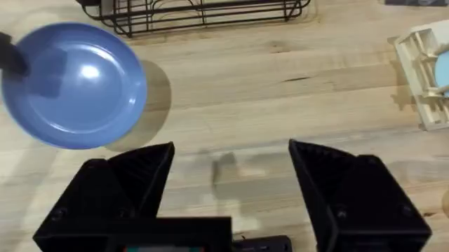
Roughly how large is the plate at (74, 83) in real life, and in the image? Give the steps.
Real size ≈ 17.0 cm
Edges: (49, 144), (100, 28)
Size in the image = √((100 - 49)² + (144 - 28)²) = 127 px
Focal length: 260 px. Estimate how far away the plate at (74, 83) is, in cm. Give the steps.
Depth = focal length · real size / size in the image = 260 · 17.0 / 127 = 34.8 cm
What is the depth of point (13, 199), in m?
0.47
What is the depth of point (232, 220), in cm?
46.3
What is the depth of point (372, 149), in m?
0.48
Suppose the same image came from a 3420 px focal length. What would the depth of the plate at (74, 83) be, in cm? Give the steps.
Depth = focal length · real size / size in the image = 3420 · 17.0 / 127 = 457.8 cm
